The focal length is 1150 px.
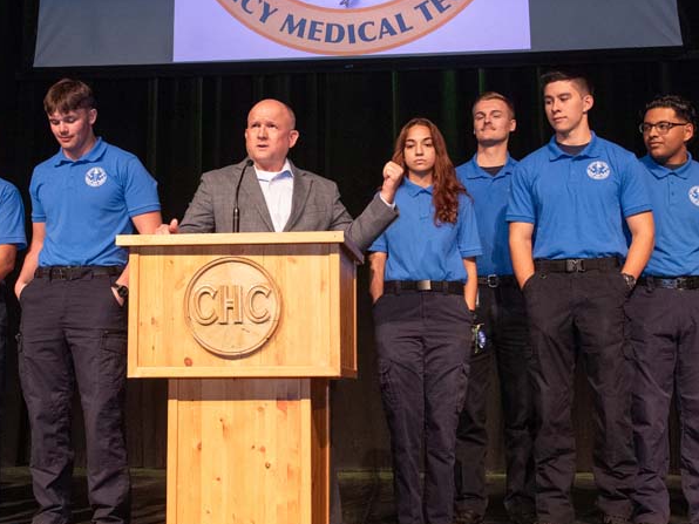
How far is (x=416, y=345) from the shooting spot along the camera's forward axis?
3878 millimetres

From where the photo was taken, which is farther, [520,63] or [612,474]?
[520,63]

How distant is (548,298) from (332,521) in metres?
1.05

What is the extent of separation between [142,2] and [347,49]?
111 centimetres

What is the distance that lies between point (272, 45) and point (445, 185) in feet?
6.66

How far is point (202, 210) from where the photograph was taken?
3.52 metres

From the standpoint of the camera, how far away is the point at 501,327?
458 cm

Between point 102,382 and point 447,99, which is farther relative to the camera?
point 447,99

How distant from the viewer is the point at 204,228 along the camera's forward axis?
350 cm

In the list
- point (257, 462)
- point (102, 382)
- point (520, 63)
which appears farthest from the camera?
point (520, 63)

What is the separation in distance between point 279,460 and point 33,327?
120cm

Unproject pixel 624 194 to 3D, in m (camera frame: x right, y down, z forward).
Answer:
(0.95, -0.24, 4.03)

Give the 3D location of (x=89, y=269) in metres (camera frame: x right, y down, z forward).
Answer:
(-0.89, 0.02, 3.88)

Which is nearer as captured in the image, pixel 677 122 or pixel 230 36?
pixel 677 122

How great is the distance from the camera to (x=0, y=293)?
4.11m

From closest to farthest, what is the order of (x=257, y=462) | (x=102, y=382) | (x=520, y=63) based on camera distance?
(x=257, y=462)
(x=102, y=382)
(x=520, y=63)

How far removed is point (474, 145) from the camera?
19.8 ft

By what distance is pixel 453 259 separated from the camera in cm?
391

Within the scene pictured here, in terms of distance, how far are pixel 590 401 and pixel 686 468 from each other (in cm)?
186

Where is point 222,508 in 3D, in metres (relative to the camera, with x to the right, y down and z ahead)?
(-0.35, 0.67, 3.15)

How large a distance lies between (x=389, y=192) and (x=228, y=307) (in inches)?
22.1

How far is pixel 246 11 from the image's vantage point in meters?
5.70

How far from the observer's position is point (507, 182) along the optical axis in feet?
15.5
